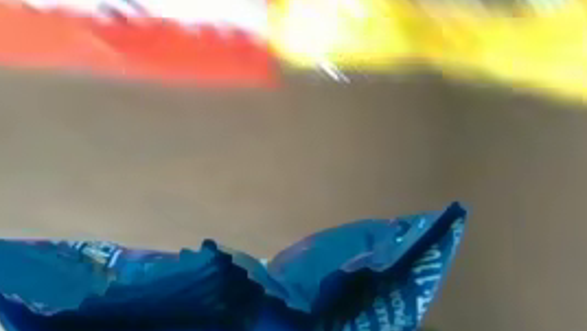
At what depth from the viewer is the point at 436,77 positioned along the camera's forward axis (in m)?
0.249

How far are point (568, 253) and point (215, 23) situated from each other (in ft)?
0.466

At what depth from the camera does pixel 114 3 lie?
0.773ft

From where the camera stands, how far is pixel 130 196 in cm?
24.6

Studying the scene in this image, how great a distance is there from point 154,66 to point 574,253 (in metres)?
0.157

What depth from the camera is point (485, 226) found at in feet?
0.817

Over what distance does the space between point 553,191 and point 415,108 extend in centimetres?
5.4

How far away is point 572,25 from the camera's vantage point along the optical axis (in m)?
0.238

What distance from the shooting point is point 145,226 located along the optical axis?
0.246 m

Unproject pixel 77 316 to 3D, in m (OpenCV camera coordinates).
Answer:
(-0.023, 0.016, 0.073)

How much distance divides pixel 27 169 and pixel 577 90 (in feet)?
0.630

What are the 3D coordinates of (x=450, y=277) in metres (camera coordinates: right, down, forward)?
(0.052, 0.037, 0.248)

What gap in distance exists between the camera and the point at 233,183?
0.247m

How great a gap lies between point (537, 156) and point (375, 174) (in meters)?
0.055

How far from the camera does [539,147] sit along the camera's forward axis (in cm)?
25.0

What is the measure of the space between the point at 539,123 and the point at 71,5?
0.165 metres

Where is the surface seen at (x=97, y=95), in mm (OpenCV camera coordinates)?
(-70, -25, 246)

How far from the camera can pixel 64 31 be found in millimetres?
239
